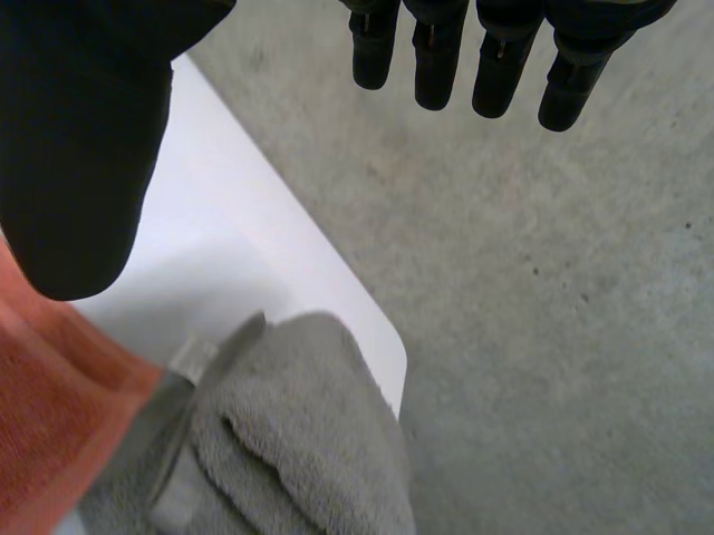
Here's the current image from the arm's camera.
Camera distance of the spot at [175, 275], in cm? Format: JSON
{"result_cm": 33.2}
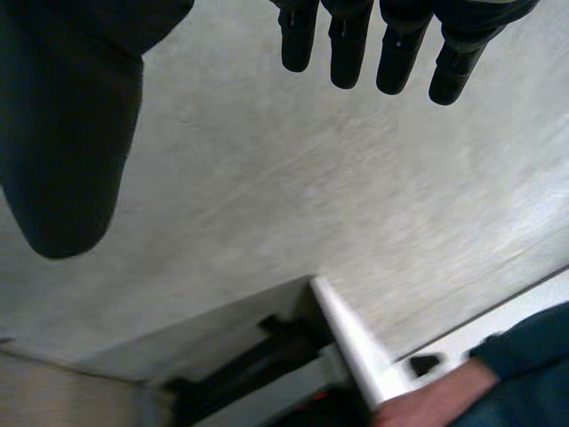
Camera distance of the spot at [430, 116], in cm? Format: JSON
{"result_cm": 87.2}
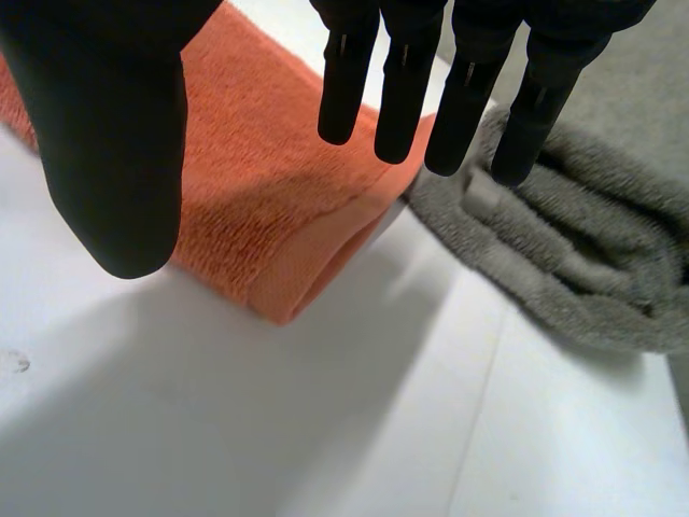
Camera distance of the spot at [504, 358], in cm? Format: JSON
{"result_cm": 20.3}
